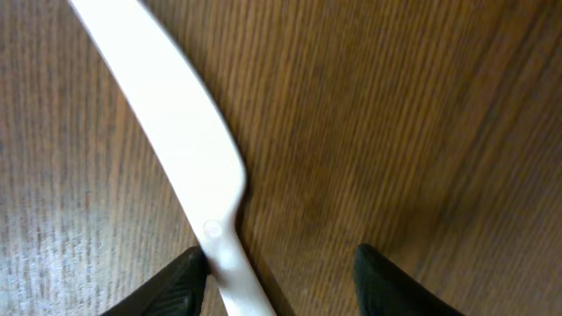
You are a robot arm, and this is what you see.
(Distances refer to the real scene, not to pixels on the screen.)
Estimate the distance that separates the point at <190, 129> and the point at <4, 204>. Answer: ~6.4 cm
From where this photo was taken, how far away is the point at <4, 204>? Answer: ~8.8 cm
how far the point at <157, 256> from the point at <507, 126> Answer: ~12.4 cm
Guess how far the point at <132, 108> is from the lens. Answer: ~8.3 cm
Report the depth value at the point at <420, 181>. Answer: ~9.5 cm
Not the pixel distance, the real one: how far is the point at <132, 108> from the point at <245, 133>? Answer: ~3.4 cm
